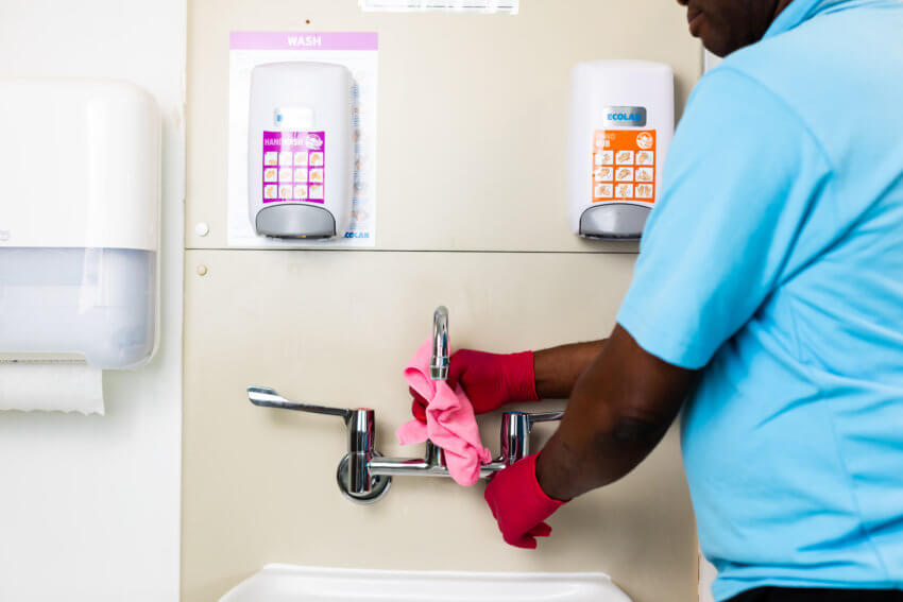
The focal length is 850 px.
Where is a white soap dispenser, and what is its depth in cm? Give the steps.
Pixel: (618, 145)
Endpoints: (606, 237), (629, 61)
Span in the image = √((629 - 606)² + (237 - 61)²) = 177 px
Real span ≈ 21.6 cm
Depth = focal length · real span / span in the image = 850 · 21.6 / 177 = 103.7 cm
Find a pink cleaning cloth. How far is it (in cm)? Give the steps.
Pixel: (445, 422)
Endpoints: (414, 354), (475, 482)
Span in the image = √((475 - 414)² + (482 - 354)²) = 142 px
Real span ≈ 17.0 cm
Depth = focal length · real span / span in the image = 850 · 17.0 / 142 = 101.8 cm
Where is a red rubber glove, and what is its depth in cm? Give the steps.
Pixel: (488, 380)
Endpoints: (411, 394), (533, 372)
Span in the image = √((533 - 411)² + (394 - 372)²) = 124 px
Real span ≈ 15.3 cm
Depth = focal length · real span / span in the image = 850 · 15.3 / 124 = 104.9 cm
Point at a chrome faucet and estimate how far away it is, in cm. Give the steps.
Pixel: (362, 439)
Endpoints: (252, 402), (562, 415)
Span in the image = √((562 - 252)² + (415 - 402)²) = 310 px
Real span ≈ 38.5 cm
Depth = focal length · real span / span in the image = 850 · 38.5 / 310 = 105.6 cm
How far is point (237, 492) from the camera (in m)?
1.102
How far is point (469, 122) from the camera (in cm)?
109.4
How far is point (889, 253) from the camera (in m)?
0.672
